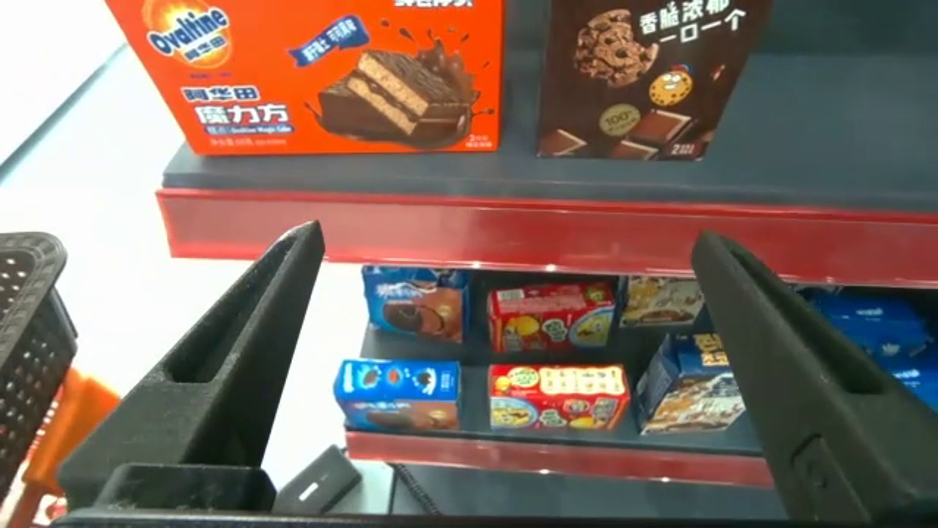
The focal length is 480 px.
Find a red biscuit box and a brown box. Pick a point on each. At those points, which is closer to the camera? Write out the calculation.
Red biscuit box: pixel (548, 396), depth ≈ 51.1 cm
Brown box: pixel (647, 56), depth ≈ 20.4 cm
Depths: 20.4 < 51.1
Closer: brown box
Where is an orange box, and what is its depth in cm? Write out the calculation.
Position in the image: (287, 75)
Edge pixels: (151, 77), (500, 77)
Span in pixels = 500 − 151 = 349 px
Real span ≈ 16.5 cm
Distance from the camera = focal length × real span ÷ span in pixels = 480 × 16.5 ÷ 349 = 22.7 cm
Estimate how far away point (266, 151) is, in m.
0.26
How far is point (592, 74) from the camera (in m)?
0.21
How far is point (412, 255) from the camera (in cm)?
26.0
